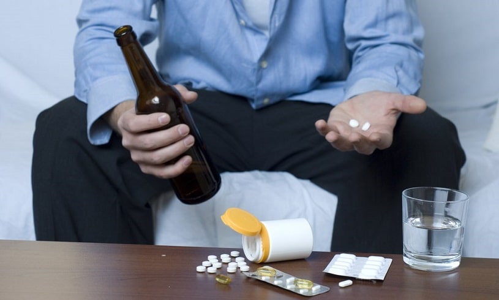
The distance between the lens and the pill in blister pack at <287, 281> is 103.4 cm.
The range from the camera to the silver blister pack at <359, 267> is 107.5 cm.
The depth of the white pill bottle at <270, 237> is 111.1 cm.
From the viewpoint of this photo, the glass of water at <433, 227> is 109.0 cm away.
